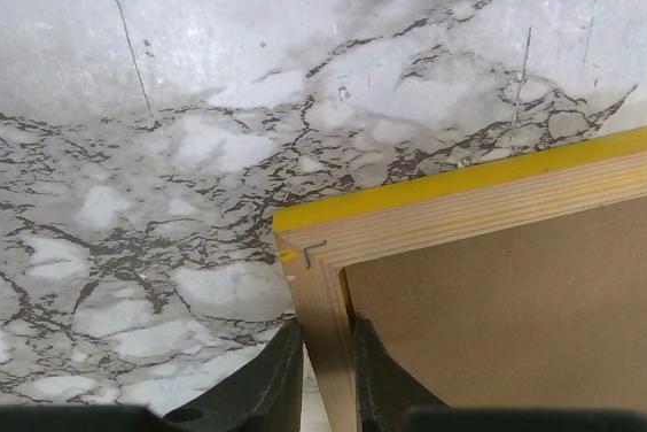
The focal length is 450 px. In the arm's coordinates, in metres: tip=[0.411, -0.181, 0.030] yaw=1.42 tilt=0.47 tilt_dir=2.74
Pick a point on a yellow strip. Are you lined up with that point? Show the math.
Yellow strip: at (636, 140)
Spot straight below the gripper: (327, 311)
Gap right in the picture ≈ 0.095 m
Gap up in the picture ≈ 0.059 m
Picture right, in the arm's axes = (cos(yaw), sin(yaw)) = (cos(1.42), sin(1.42)) = (0.150, 0.989)
Picture up, in the arm's axes = (-sin(yaw), cos(yaw)) = (-0.989, 0.150)
Move = gap right · picture right + gap up · picture up = 0.095 · (0.150, 0.989) + 0.059 · (-0.989, 0.150) = (-0.044, 0.103) m
New position = tip + move = (0.411, -0.181) + (-0.044, 0.103) = (0.367, -0.078) m
Distance to move = √((-0.044)² + 0.103²) = 0.112 m
Lined up (within 0.02 m)? 0.112 ≥ 0.02, so no
